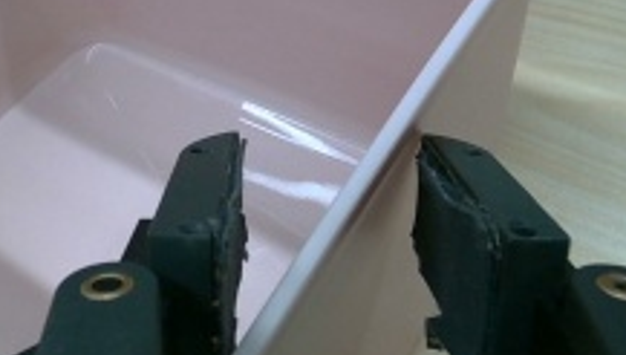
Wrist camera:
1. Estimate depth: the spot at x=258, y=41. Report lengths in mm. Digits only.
241
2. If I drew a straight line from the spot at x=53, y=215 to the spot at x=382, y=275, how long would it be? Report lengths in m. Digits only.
0.178
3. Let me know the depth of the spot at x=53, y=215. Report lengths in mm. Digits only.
243
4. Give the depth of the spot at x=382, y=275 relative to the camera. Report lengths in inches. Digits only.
4.2
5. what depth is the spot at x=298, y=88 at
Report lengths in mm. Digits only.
247
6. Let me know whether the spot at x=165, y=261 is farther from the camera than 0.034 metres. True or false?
true
